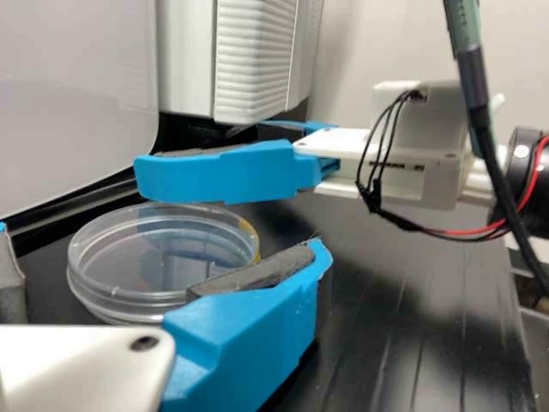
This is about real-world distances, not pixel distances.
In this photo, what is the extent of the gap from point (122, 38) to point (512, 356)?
1.025ft

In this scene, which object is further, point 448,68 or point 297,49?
point 448,68

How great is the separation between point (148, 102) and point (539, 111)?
0.540 metres

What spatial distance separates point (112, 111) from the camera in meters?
0.299

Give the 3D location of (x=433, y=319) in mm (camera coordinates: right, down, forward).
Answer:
(78, 56, 187)

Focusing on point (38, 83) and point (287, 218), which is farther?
point (287, 218)

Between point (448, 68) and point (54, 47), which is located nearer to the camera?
point (54, 47)

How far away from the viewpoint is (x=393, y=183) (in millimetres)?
216

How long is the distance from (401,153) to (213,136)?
0.787ft

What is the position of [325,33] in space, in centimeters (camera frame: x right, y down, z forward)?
(9.5, -30.3, 69.3)

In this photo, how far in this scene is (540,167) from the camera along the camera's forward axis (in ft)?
0.583

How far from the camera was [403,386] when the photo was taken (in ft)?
0.480

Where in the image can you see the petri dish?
(121, 296)

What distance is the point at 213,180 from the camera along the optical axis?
0.221 metres

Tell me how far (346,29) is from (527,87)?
0.975 ft

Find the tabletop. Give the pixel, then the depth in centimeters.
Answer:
(420,300), 20.1 centimeters

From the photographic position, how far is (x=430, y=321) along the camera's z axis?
18.5 cm

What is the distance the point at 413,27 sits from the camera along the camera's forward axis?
62.8 centimetres

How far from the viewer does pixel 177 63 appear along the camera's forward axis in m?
0.363
